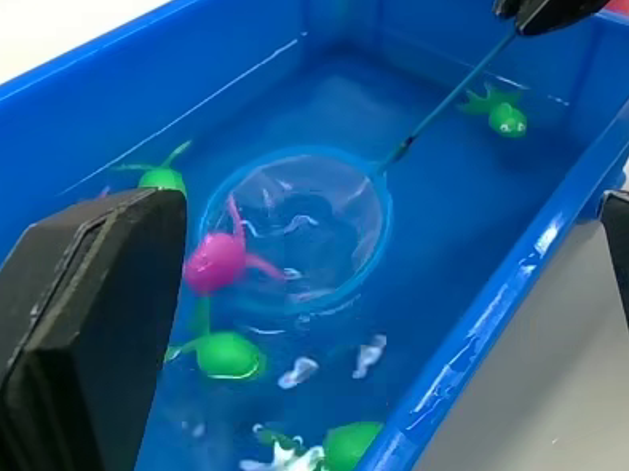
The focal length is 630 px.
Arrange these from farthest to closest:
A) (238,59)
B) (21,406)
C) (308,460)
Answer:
(238,59), (308,460), (21,406)

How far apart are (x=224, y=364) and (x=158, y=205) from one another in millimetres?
142

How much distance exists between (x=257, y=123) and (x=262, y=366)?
0.14 m

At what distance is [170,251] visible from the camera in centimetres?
9.0

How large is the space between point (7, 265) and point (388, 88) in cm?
28.7

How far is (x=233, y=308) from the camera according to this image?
0.23 metres

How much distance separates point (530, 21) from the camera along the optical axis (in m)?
0.21

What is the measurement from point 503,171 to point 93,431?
25.4cm

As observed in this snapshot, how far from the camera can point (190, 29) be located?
27.2 cm

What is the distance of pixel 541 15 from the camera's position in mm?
203

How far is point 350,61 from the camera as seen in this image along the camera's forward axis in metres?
0.35

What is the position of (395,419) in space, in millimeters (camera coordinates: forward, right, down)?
(145, 19, 43)

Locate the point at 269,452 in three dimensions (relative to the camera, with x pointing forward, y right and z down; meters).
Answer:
(0.201, -0.014, 0.069)

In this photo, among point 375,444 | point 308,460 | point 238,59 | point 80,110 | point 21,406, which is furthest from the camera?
point 238,59

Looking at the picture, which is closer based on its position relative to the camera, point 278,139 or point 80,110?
point 80,110

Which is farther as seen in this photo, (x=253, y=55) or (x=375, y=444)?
(x=253, y=55)

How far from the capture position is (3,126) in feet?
0.75

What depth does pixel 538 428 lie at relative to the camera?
8.30 inches

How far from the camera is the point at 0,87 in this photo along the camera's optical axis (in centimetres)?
22.7

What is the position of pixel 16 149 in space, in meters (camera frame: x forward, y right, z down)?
(0.235, -0.108, -0.031)

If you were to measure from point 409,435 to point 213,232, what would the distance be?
0.13 meters

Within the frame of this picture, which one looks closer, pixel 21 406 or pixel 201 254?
pixel 21 406

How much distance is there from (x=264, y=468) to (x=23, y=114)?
0.492ft
